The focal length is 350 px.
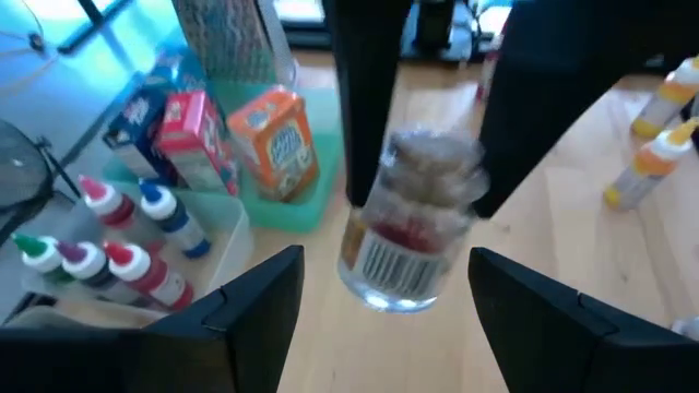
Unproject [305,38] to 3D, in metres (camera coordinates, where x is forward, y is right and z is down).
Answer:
(0.636, -0.086, -0.292)

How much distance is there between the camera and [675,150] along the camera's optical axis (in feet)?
1.092

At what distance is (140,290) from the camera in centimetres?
31.3

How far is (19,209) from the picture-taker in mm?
1428

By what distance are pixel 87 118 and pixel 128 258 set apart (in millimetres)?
2111

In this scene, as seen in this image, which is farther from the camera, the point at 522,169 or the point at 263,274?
the point at 522,169

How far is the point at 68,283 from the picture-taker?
1.062 ft

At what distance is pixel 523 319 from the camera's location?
0.077m

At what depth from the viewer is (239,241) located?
1.170 feet

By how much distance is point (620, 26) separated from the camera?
0.273ft

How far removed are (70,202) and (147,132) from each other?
60.41 inches

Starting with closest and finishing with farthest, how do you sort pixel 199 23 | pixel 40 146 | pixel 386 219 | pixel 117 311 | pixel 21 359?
pixel 21 359 → pixel 386 219 → pixel 117 311 → pixel 199 23 → pixel 40 146

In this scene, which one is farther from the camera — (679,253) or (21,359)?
(679,253)

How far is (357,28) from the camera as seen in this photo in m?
0.081

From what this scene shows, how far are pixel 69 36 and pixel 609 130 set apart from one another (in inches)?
124.52

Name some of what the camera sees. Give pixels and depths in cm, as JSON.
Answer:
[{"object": "barcode label", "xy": [401, 265], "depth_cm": 11.3}]

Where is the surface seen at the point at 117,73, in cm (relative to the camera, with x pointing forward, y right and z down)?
(217.3, -146.2, -78.6)

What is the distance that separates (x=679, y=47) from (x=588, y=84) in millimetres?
19
